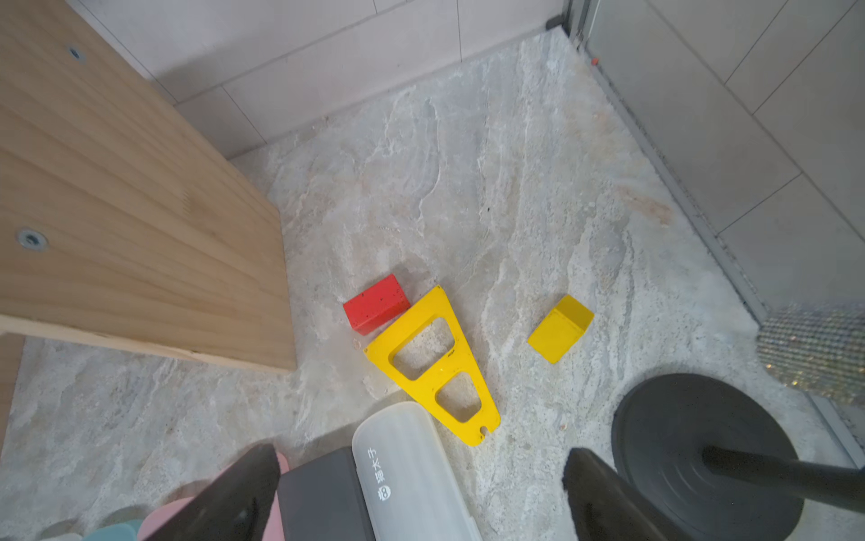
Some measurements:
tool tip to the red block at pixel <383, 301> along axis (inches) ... 7.6
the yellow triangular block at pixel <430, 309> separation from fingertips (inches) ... 8.1
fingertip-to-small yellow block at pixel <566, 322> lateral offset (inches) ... 4.8 to the right
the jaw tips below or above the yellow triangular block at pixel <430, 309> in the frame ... below
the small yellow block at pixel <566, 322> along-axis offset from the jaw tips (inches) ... 6.1
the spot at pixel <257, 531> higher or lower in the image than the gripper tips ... lower
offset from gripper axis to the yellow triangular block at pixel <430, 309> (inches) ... 0.4 to the right and 2.5 down
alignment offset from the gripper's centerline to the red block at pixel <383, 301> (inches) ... 1.5 to the left and 2.2 down
